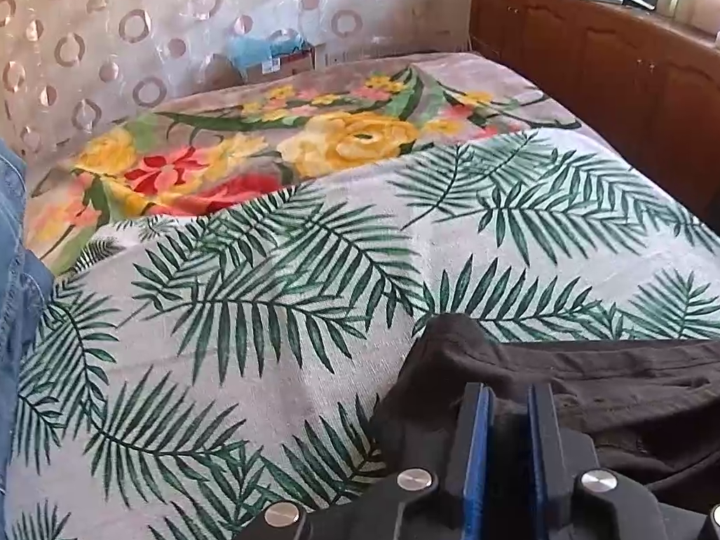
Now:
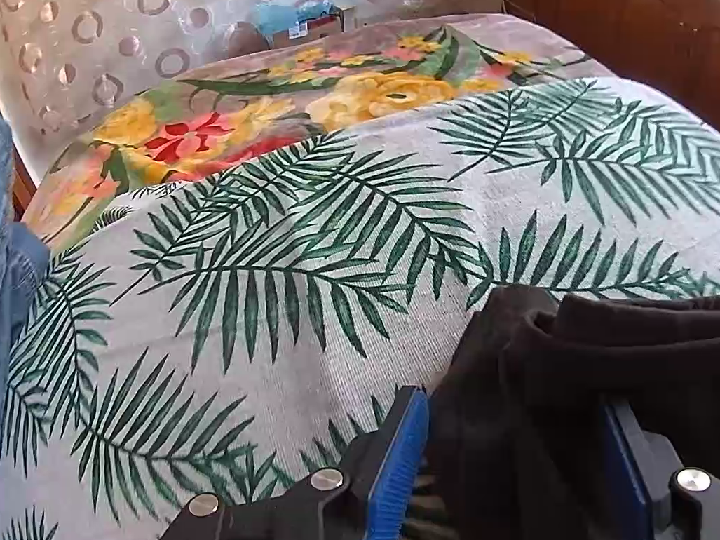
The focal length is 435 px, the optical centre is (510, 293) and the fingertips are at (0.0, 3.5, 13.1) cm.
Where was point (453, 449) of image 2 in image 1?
[398, 440]
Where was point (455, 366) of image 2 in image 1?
[400, 379]
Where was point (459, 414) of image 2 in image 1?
[404, 417]
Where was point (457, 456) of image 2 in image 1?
[401, 445]
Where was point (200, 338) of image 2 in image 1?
[199, 358]
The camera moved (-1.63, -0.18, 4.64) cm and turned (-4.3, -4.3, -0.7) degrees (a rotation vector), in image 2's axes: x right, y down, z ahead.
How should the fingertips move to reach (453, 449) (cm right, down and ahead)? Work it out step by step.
Same point in image 1: (398, 440)
Lens distortion: too large to triangulate
Depth ≈ 13.2 cm
Right of the camera ≈ -1.8 cm
Down from the camera ≈ 5.0 cm
From the fingertips = (right, down, depth) - fingertips = (-1.8, 5.0, 13.2) - (0.0, 3.5, 13.1) = (-1.8, 1.5, 0.1) cm
Between the fingers? maybe
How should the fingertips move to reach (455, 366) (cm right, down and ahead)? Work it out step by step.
Same point in image 1: (400, 379)
Lens distortion: too large to triangulate
Depth ≈ 14.9 cm
Right of the camera = (x - centre x) * depth / focal length = (455 - 510) * 14.9 / 435 = -1.9 cm
Down from the camera = (y - centre y) * depth / focal length = (366 - 293) * 14.9 / 435 = 2.5 cm
From the fingertips = (right, down, depth) - fingertips = (-1.9, 2.5, 14.9) - (0.0, 3.5, 13.1) = (-1.9, -1.0, 1.8) cm
Between the fingers? no
